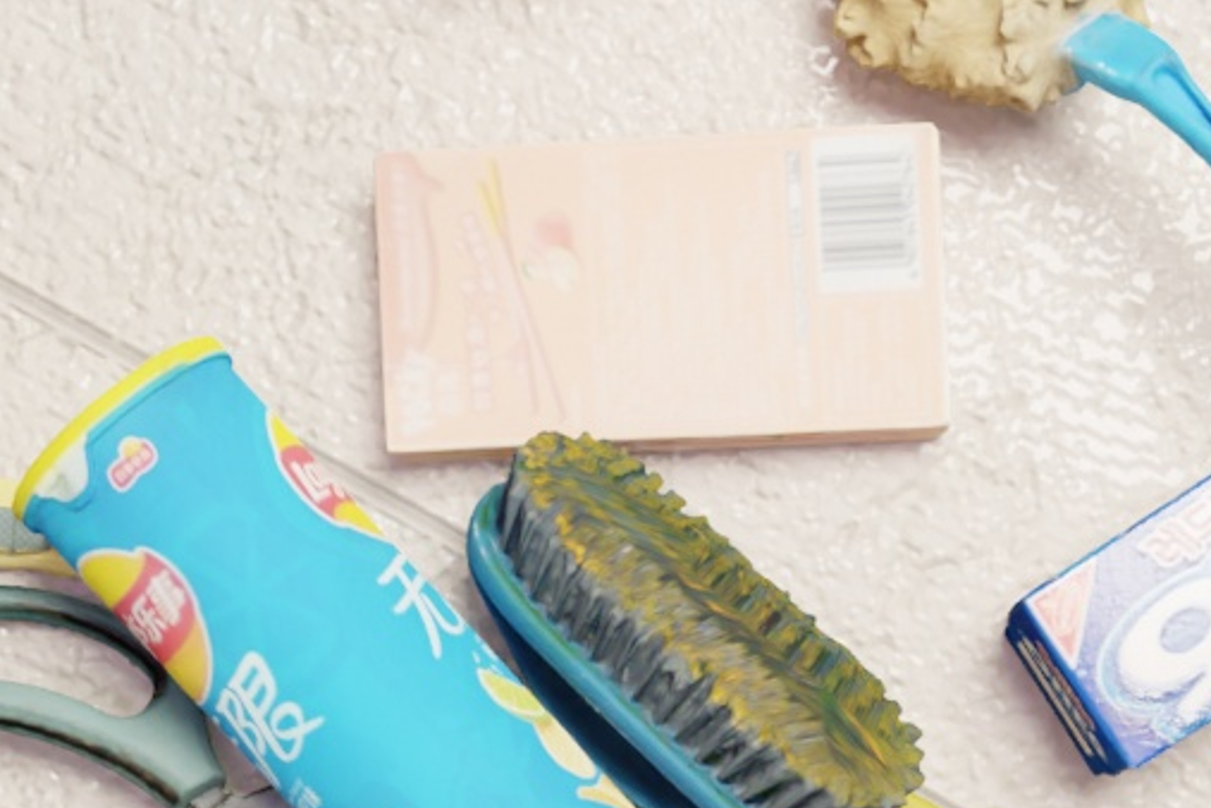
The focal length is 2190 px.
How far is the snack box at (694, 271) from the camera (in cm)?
61.1
